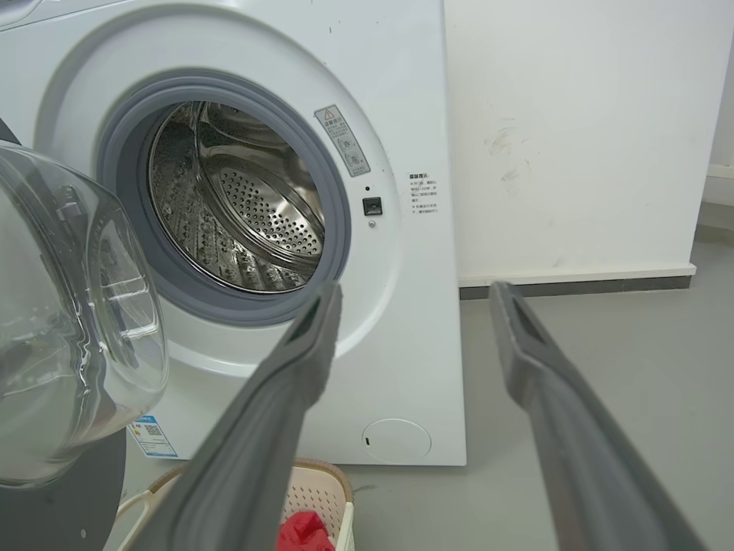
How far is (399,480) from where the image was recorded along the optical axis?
0.661 metres

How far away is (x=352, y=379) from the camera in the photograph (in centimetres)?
57.7

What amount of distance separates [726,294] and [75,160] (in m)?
1.463

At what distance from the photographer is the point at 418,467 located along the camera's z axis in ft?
2.211

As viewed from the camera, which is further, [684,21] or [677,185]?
[677,185]

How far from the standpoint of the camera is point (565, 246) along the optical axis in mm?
1007

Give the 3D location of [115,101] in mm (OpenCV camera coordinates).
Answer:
(-300, -208, 472)

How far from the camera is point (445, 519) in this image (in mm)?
585

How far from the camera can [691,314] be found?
89.6 centimetres

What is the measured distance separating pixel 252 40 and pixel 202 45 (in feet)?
0.195

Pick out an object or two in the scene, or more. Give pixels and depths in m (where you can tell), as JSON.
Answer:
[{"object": "wall", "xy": [579, 138], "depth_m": 0.885}, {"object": "door", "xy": [22, 306]}]

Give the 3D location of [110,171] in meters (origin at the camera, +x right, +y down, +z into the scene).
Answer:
(-0.332, -0.135, 0.516)

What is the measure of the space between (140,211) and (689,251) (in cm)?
128.0

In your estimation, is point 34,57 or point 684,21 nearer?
point 34,57

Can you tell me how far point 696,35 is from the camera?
0.750m

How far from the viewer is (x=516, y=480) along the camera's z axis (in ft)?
2.014

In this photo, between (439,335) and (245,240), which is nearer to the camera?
(439,335)

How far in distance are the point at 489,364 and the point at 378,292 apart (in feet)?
1.603
